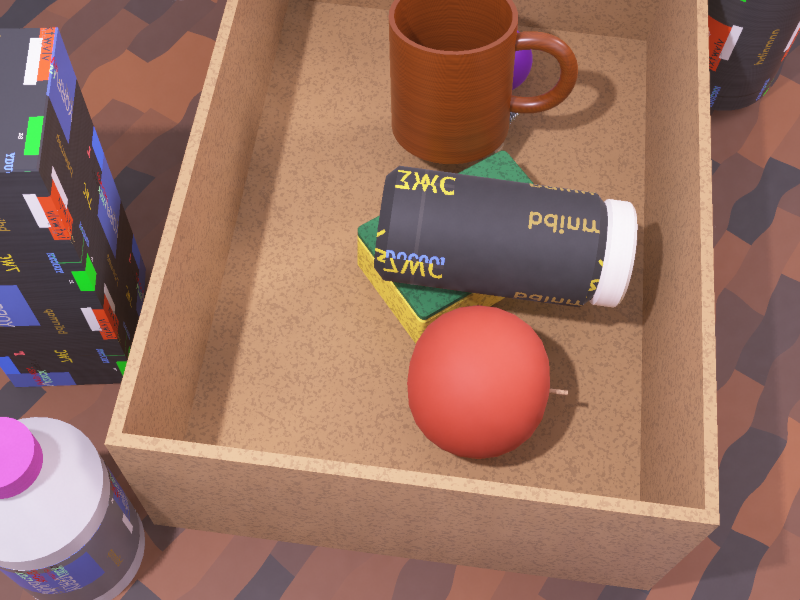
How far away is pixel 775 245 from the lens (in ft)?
2.095

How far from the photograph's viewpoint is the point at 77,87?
465 millimetres

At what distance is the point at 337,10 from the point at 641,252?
0.883ft

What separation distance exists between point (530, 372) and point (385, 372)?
0.344 feet

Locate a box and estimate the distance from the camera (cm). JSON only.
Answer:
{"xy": [59, 227], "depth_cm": 43.6}

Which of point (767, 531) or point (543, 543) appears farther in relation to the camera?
point (767, 531)

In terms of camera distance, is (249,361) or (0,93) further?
(249,361)

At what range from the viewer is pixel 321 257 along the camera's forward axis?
0.620 m

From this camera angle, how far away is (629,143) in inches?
26.30

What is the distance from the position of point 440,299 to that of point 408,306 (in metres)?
0.019

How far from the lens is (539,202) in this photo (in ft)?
1.724

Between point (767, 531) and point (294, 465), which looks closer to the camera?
point (294, 465)

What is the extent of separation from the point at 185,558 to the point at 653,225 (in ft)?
1.063

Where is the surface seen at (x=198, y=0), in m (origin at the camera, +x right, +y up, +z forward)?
(-0.140, 0.208, 0.718)

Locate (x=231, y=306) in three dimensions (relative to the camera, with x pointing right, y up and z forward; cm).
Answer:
(-9.8, -0.4, 60.2)

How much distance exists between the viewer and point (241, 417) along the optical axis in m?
0.570

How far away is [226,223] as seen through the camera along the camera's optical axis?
60.2 cm

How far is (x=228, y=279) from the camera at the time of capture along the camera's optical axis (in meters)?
0.611
